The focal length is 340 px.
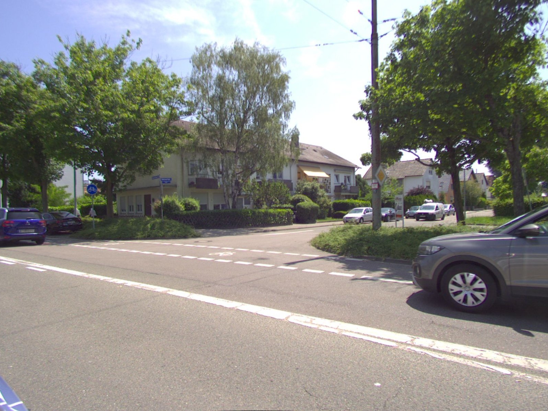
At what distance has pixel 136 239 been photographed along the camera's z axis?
17956 millimetres

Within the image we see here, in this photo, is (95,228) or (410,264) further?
(95,228)

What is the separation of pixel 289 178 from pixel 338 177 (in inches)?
425

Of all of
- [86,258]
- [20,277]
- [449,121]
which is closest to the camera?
[20,277]

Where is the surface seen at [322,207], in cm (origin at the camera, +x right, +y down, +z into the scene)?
(493, 22, 3540)

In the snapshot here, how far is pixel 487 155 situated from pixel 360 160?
6.09 metres

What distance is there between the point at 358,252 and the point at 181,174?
21.1 m

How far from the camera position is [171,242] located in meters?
16.1

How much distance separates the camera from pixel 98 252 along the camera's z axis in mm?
11918

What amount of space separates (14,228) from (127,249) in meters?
4.67

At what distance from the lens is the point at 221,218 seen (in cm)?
2363

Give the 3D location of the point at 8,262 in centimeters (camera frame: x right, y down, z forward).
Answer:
(-775, 162, 962)

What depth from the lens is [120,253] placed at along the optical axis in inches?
454

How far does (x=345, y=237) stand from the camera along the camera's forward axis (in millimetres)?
12195

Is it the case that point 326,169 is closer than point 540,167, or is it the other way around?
point 540,167

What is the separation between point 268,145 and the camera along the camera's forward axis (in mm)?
22282

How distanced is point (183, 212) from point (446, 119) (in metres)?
18.1

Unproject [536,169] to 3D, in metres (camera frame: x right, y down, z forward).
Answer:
(19.78, -2.65, 26.70)

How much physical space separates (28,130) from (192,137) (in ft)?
43.8

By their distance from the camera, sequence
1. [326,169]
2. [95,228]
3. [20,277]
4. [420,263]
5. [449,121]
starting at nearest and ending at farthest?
[20,277], [420,263], [449,121], [95,228], [326,169]

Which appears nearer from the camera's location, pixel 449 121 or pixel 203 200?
pixel 449 121

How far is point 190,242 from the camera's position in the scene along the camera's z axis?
15.7m

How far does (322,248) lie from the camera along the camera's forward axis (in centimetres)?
1227
